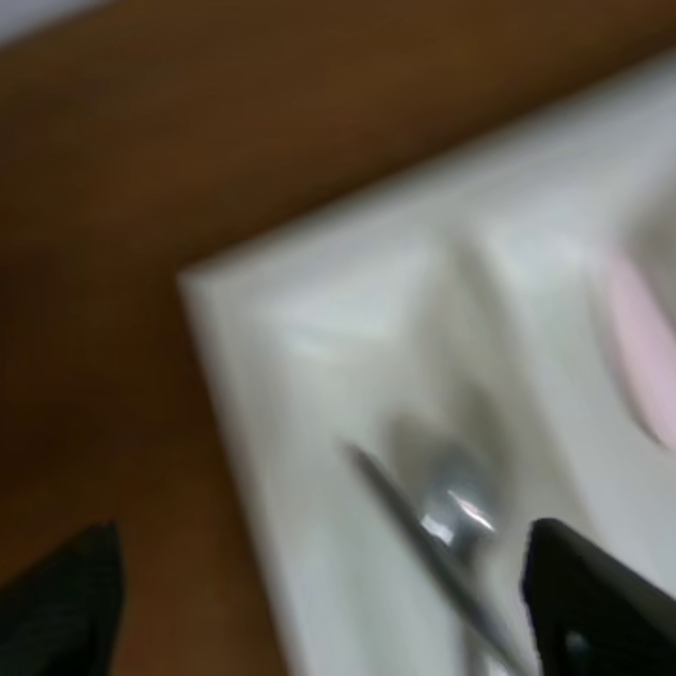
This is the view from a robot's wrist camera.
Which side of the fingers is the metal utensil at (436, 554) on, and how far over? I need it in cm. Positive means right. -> +4.0
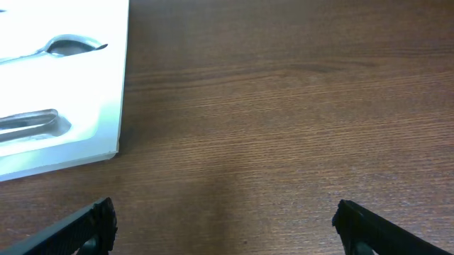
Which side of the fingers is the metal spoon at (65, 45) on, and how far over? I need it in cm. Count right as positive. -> -19.5
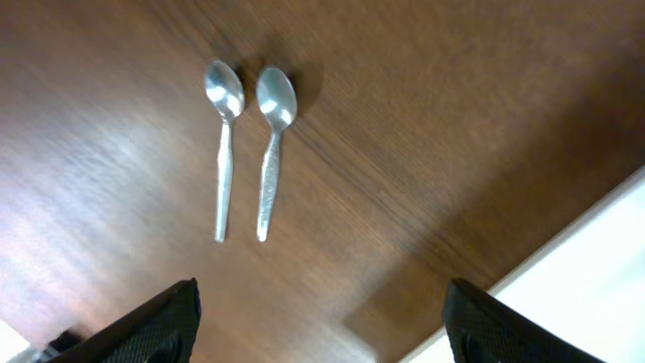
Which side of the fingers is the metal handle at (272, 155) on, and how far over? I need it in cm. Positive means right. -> -3.7
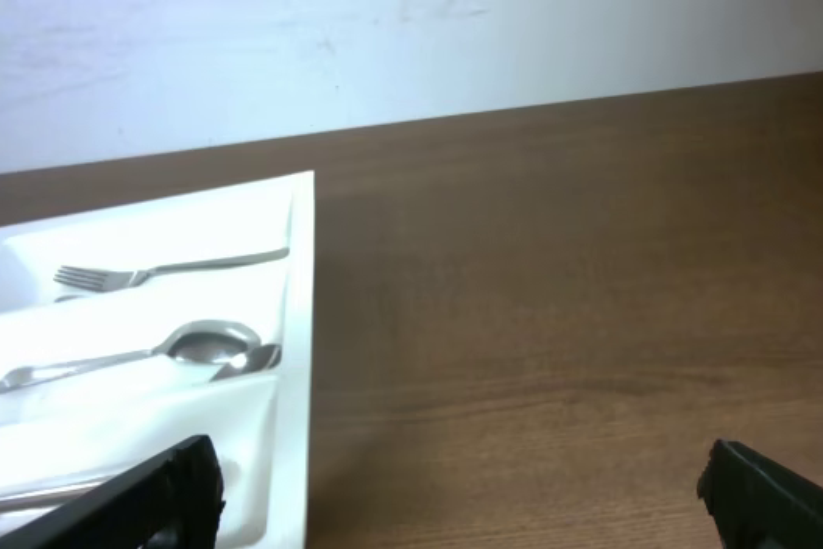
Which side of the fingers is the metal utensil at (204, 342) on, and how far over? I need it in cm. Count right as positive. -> -18.6
